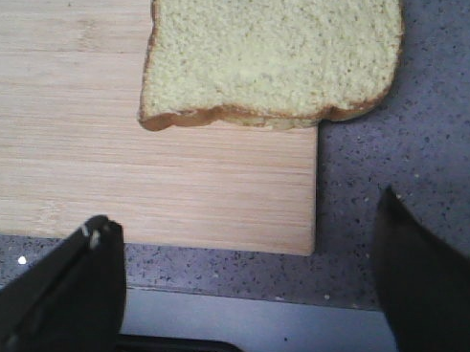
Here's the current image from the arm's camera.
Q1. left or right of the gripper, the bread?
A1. right

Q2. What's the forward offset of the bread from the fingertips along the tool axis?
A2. approximately 0.166 metres

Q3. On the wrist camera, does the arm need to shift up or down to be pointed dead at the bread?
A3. up

